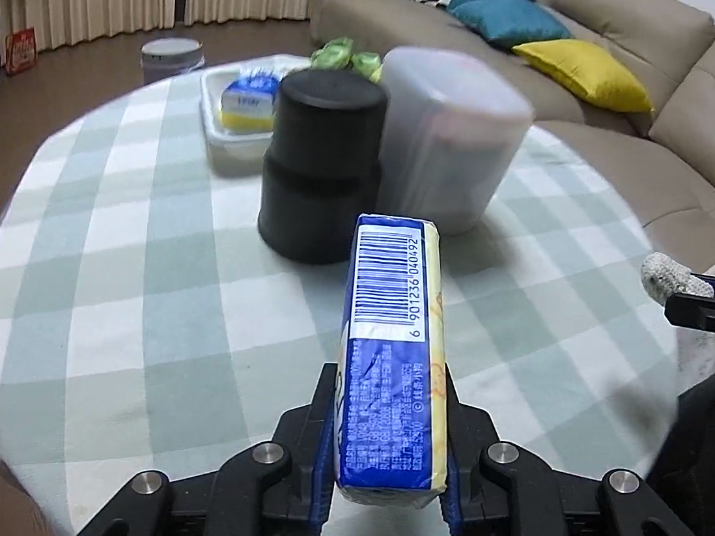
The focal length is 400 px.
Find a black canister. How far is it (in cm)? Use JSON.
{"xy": [322, 171], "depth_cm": 23.0}
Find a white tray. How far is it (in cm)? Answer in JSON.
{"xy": [239, 141], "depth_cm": 31.3}
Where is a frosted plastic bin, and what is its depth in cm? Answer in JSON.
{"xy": [452, 145], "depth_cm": 24.6}
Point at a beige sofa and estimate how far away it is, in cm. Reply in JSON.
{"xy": [680, 73], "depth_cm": 95.3}
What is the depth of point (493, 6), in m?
1.269
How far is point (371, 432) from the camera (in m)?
0.076
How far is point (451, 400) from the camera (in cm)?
9.6
